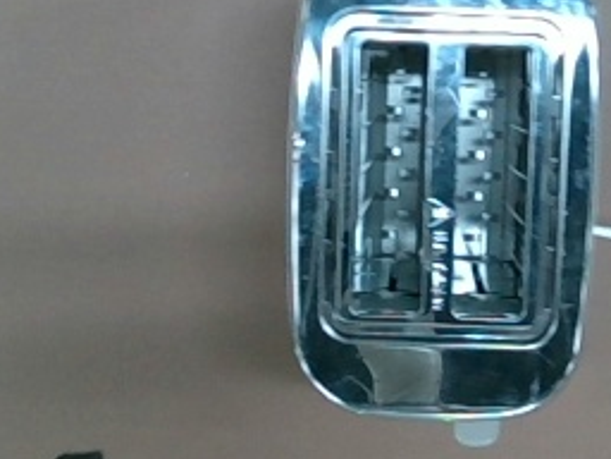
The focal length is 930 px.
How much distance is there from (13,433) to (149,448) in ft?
0.32

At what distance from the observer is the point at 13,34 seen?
66.5 cm

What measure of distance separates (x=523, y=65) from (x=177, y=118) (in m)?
0.28

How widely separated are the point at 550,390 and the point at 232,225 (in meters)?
0.27

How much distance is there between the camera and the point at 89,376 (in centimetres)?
69.6

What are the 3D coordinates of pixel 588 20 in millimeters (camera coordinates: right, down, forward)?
(141, -104, 441)

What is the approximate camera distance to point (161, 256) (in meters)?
0.68

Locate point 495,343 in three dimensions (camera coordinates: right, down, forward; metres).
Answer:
(0.098, 0.058, 0.473)

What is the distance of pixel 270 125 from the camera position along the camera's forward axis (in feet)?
2.13

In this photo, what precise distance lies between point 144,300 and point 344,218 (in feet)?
0.82

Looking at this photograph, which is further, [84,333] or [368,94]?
[84,333]

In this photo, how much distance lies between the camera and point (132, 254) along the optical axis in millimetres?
678

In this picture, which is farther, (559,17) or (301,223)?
(301,223)

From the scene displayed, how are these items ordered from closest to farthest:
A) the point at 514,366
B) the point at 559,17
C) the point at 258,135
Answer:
the point at 559,17 < the point at 514,366 < the point at 258,135

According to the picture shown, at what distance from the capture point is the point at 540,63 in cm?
44.9

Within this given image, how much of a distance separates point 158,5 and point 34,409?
299 millimetres

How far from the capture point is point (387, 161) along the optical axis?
49.0cm

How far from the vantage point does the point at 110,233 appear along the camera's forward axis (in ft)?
2.22

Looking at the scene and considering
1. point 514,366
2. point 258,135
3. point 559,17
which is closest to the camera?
point 559,17

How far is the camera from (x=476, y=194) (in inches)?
21.30

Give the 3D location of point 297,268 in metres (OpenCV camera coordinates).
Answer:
(-0.003, 0.019, 0.482)

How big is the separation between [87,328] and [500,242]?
310mm

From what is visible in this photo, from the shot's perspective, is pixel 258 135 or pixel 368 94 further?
pixel 258 135
